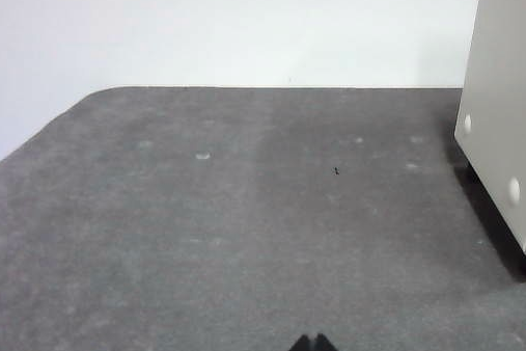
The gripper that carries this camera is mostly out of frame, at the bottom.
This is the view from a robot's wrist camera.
**Question:** how far is the oven at (523, 118) in front of gripper along the direction its pointing
Round it. Tell me briefly.
**Answer:** Close to 0.21 m.

**Question:** how far should the hand go to the side and up or down to be in front of the oven at (523, 118)
Round it. Answer in a sentence.
**Answer:** Move 0.14 m right and 0.03 m up to align with the oven at (523, 118).

